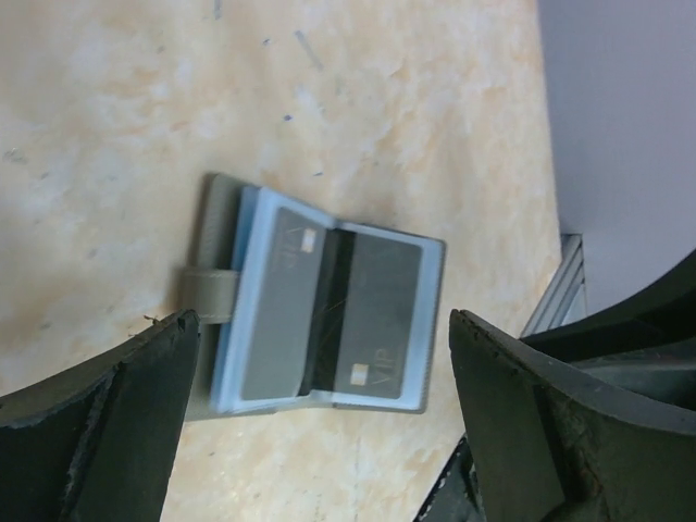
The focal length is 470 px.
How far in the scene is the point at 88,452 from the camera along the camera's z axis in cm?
7.8

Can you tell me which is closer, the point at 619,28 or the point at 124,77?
the point at 124,77

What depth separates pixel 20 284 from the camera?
14.3 cm

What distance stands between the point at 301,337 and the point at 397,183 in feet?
0.43

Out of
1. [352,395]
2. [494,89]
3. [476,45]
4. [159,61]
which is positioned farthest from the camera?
[494,89]

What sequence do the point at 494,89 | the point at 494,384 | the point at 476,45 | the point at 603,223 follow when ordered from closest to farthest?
the point at 494,384 < the point at 476,45 < the point at 494,89 < the point at 603,223

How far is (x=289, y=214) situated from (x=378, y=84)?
0.12m

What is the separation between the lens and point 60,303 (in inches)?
6.00

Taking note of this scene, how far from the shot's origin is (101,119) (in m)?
0.16

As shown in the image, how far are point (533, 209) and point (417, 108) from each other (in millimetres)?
258

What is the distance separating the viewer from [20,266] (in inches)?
5.60

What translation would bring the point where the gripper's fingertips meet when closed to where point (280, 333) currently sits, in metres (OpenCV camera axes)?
(-0.023, 0.014, 0.066)

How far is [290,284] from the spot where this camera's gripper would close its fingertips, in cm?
7.1

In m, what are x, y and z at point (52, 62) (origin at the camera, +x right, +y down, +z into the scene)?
(-0.096, -0.064, 0.146)

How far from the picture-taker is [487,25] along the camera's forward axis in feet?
1.33

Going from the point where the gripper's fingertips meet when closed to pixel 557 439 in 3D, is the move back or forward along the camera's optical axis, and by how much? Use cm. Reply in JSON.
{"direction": "back", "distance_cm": 6.6}

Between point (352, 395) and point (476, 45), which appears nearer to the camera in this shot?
point (352, 395)

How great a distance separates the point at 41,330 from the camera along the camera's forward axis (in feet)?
0.49

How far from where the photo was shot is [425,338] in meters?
0.27

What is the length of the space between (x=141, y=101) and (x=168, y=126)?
0.01 meters

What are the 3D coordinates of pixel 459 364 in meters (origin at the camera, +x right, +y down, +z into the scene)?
(0.033, 0.031, 0.140)

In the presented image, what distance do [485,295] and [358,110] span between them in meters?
0.23

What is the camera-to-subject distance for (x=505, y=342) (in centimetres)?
11.5

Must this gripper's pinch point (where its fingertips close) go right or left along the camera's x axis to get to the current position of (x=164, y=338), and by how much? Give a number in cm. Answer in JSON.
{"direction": "left", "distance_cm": 3.8}

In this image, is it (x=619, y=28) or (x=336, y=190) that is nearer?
(x=336, y=190)

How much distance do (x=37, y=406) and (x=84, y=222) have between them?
0.10 metres

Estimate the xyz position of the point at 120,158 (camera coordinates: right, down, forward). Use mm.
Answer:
(-83, -37, 165)
